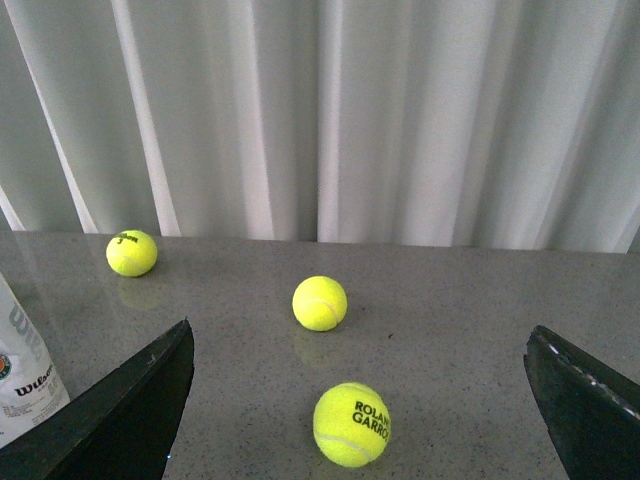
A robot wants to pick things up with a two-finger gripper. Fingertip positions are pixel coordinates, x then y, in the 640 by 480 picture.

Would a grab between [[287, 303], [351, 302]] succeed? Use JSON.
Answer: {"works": true}

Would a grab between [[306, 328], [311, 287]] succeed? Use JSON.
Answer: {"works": true}

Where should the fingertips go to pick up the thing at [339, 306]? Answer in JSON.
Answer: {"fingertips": [[285, 310], [354, 303]]}

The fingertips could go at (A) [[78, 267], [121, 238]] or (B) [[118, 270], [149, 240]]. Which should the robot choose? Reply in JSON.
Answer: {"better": "B", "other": "misses"}

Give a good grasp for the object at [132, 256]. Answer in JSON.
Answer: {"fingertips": [[103, 260], [161, 248]]}

